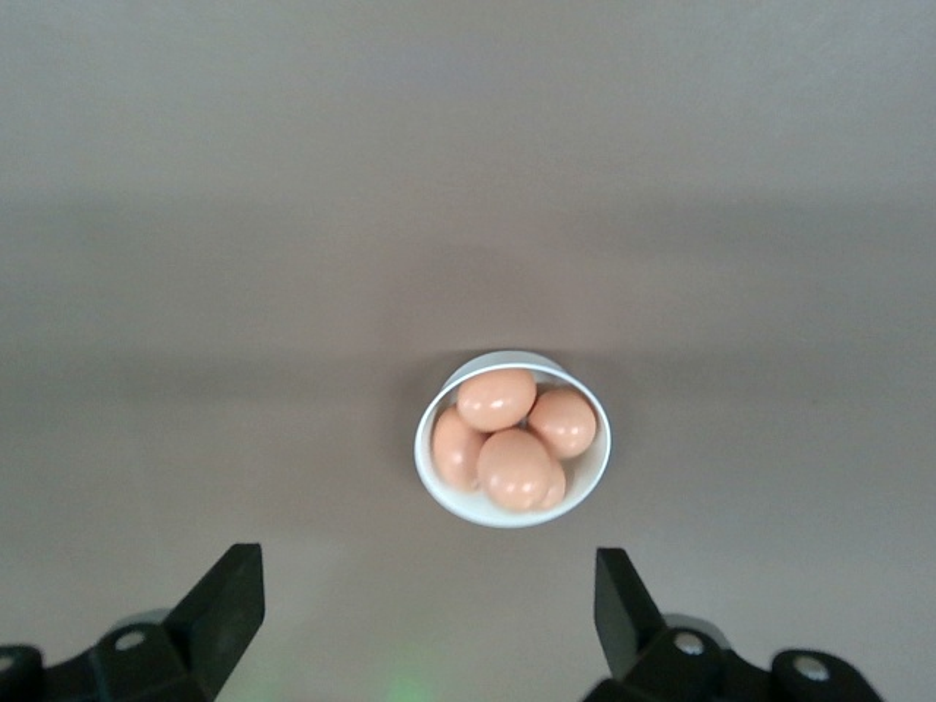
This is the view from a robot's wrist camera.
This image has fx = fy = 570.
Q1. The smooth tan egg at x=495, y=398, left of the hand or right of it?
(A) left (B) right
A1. B

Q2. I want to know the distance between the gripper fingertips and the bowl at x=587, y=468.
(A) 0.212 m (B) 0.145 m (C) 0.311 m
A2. A

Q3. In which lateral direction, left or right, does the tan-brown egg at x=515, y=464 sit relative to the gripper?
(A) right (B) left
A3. A

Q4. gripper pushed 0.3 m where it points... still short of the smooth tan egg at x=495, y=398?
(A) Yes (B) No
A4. B

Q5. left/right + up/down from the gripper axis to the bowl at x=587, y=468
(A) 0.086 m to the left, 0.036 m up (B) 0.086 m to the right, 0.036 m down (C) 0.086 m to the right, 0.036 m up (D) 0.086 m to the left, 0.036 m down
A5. B

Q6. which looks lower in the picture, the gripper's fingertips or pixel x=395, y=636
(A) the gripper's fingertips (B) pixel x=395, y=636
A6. B

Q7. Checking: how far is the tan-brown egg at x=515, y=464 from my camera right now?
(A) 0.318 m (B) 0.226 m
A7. A

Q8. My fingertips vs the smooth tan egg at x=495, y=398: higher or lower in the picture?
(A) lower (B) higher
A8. A

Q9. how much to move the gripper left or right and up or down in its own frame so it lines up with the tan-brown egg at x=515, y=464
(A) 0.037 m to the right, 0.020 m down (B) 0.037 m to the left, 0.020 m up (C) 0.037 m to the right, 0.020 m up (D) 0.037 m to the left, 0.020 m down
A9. A

